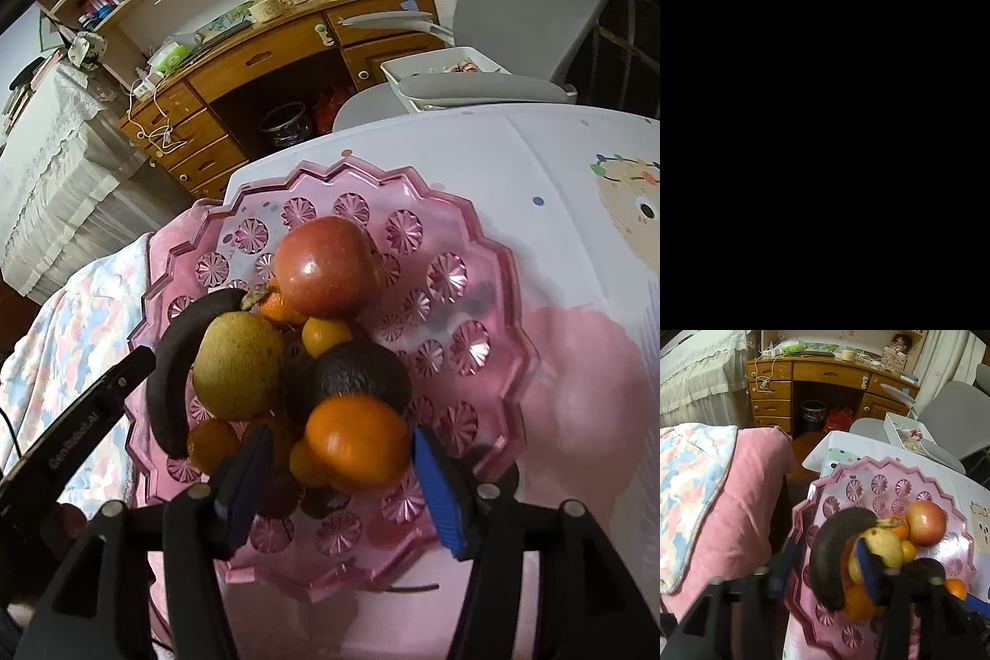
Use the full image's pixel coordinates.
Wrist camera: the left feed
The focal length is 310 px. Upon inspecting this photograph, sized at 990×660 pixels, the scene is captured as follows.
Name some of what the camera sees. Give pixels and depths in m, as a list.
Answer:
- orange [356, 439]: 0.098 m
- worktop [570, 153]: 0.204 m

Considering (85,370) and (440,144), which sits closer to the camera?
(440,144)

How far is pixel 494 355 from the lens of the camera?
13.1cm

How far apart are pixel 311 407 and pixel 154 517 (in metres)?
0.10

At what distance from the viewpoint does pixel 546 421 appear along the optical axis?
15.6 centimetres

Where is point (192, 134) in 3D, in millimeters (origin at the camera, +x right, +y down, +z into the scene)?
(-529, -756, 933)

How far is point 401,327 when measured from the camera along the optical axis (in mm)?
199

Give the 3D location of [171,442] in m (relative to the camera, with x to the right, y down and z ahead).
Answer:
(-0.111, 0.077, 0.185)

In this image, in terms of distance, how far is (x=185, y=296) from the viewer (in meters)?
0.24

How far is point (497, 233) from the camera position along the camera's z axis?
0.21 meters

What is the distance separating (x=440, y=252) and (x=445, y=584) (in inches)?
8.47

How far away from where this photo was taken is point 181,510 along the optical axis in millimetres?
62

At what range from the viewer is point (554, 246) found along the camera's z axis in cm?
18.8

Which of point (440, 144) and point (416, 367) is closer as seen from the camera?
point (416, 367)

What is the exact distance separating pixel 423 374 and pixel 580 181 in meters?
0.24

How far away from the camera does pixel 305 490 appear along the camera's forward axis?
0.573 feet

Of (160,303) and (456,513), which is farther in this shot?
(160,303)

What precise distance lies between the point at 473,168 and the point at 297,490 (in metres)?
0.30
